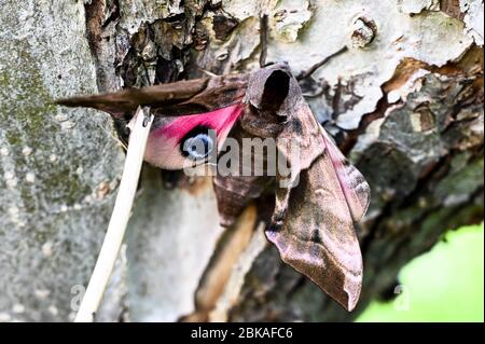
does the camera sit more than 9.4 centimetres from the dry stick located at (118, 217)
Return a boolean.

true

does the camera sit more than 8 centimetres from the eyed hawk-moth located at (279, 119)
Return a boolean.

true

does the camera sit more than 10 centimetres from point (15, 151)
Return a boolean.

true

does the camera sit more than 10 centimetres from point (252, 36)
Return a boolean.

true

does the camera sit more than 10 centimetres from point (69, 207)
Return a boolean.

true

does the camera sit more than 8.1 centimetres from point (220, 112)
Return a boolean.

true

